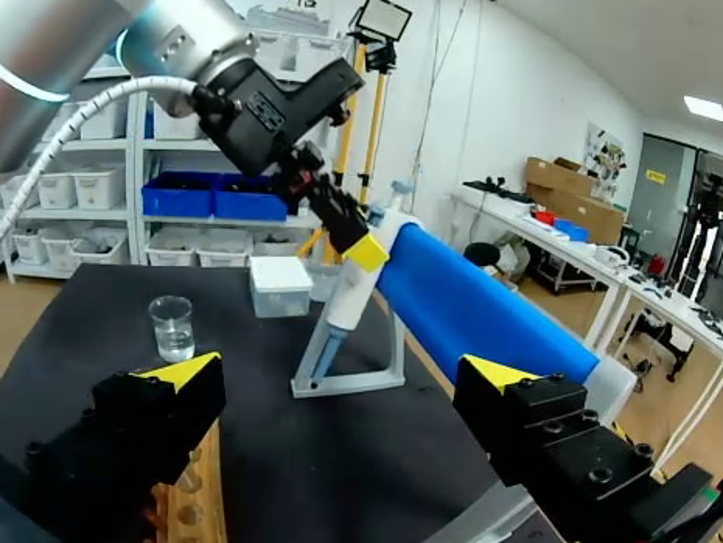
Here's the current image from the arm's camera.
(1) Judging by the image, how wide do you think the white box at pixel (x=279, y=277) is?
A: 4.3 inches B: 9.3 inches C: 44.9 inches D: 20.5 inches
Solution: A
(2) Find the distance between the white box at pixel (x=279, y=277) and the camera.
A: 35.9 inches B: 23.4 inches
Solution: B
